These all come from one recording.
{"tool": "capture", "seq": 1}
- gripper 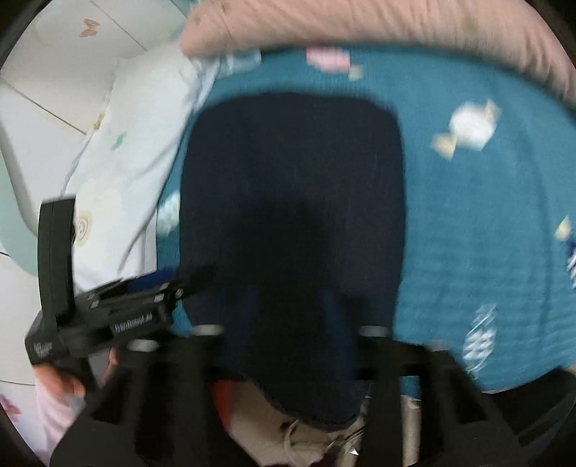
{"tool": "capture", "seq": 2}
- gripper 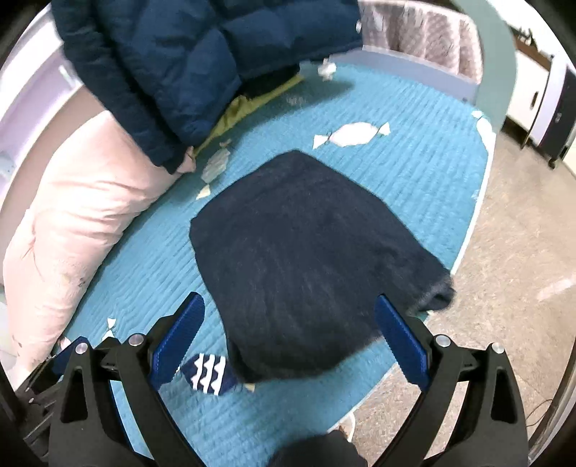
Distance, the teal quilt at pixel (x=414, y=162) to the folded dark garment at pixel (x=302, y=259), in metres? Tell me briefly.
roughly 0.270 metres
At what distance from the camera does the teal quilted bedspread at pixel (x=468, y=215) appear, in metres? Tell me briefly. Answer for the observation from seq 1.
Estimated at 0.207 metres.
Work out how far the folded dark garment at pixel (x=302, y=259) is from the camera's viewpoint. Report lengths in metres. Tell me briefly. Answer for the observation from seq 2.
0.274 metres.
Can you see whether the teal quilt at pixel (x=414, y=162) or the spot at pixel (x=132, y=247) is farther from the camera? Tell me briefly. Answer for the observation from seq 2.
Probably the spot at pixel (x=132, y=247).
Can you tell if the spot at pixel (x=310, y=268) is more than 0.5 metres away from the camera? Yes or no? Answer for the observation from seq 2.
No
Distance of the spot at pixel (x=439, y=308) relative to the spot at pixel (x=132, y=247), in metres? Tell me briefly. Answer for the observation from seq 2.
Roughly 0.598 metres.
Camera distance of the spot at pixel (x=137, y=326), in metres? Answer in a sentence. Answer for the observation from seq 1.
The depth is 0.075 metres.
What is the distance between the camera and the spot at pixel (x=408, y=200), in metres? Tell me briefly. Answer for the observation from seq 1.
0.232 metres from the camera.
